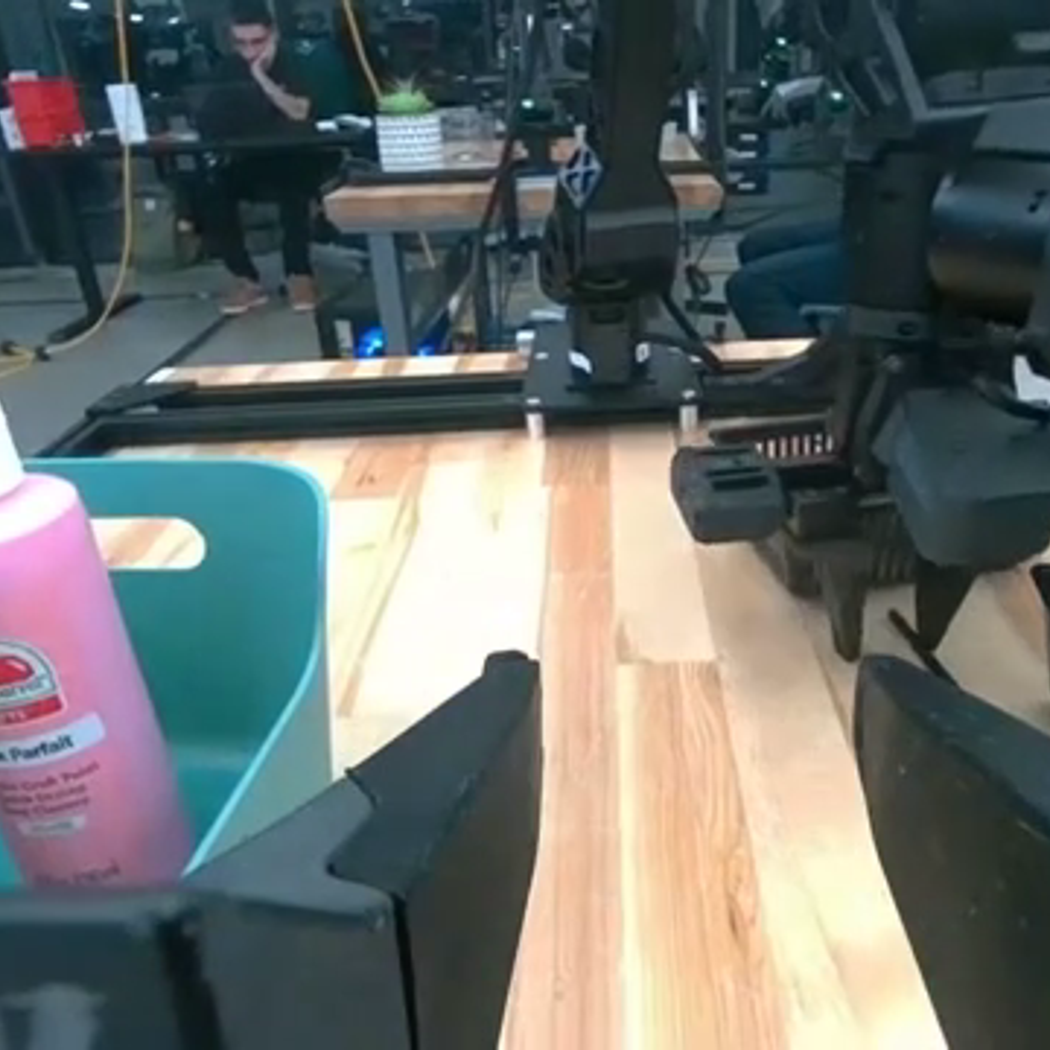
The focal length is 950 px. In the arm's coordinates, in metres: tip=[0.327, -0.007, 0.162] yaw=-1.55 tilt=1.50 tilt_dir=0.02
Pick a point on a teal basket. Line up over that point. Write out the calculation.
Teal basket: at (272, 631)
Where the gripper would land: below the picture
Offset right in the picture ≈ -0.144 m
Offset up in the picture ≈ 0.206 m
Picture right, in the arm's axes = (cos(yaw), sin(yaw)) = (cos(-1.55), sin(-1.55)) = (0.021, -1.000)
Picture up, in the arm's axes = (-sin(yaw), cos(yaw)) = (1.000, 0.021)
Move = offset right × picture right + offset up × picture up = -0.144 × (0.021, -1.000) + 0.206 × (1.000, 0.021) = (0.203, 0.148) m
Target = tip + move = (0.327, -0.007) + (0.203, 0.148) = (0.530, 0.141) m
Distance to move = √(0.203² + 0.148²) = 0.251 m
Lined up already (within 0.02 m)? 0.251 ≥ 0.02, so no
